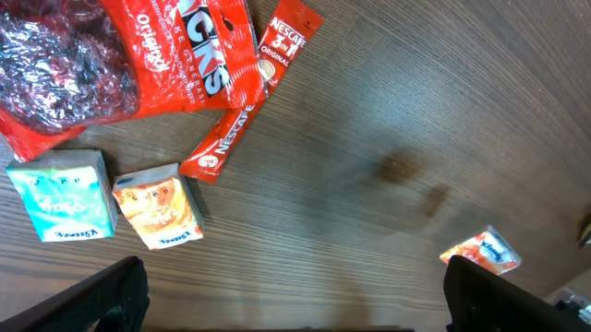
Were the wrist camera rolled upside down about its lens axis, would the teal tissue pack at pixel 63,195 show up to the right or left of the red Nescafe sachet at pixel 249,92? Answer: right
Of the teal tissue pack at pixel 63,195 or the red Nescafe sachet at pixel 249,92, which would a right-moving sweep hit last? Answer: the red Nescafe sachet
Does the red snack bag at pixel 166,55 come before or after the image centre in a left-to-right scan? Answer: before
